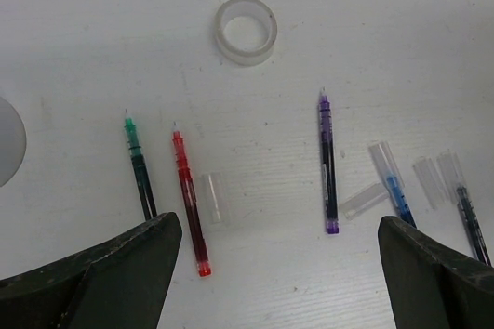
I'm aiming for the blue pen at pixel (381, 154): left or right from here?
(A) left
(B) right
B
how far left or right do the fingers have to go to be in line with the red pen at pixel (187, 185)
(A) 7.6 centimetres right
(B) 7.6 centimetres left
B
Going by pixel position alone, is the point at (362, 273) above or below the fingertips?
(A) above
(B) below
B
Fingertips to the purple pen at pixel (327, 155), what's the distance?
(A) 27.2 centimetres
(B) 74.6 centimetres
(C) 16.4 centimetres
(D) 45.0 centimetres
C
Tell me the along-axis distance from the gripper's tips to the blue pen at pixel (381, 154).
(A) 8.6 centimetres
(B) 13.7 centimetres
B
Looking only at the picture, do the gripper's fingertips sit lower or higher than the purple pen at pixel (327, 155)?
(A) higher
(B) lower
B
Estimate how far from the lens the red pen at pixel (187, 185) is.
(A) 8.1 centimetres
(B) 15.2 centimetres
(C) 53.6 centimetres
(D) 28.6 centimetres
D
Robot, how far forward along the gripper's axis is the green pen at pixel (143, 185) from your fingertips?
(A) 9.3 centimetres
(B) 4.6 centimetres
A
